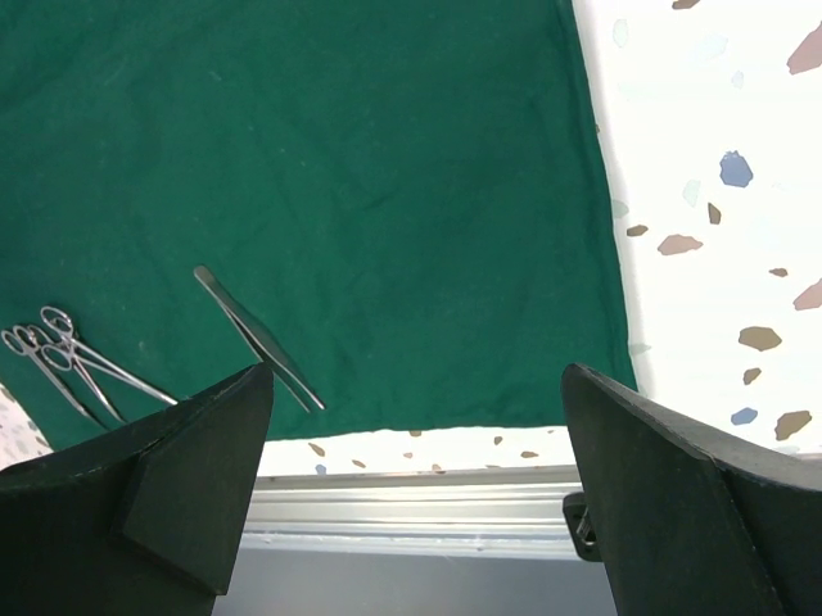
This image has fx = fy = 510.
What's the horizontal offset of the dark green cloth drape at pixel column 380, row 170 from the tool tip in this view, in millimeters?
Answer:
left: 21
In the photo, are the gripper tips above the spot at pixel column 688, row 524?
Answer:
yes
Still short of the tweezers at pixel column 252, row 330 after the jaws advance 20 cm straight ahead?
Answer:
no
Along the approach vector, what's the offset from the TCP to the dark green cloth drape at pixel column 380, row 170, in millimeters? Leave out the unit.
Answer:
161
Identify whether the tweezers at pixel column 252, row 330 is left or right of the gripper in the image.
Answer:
left
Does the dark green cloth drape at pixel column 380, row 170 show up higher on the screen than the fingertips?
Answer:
yes
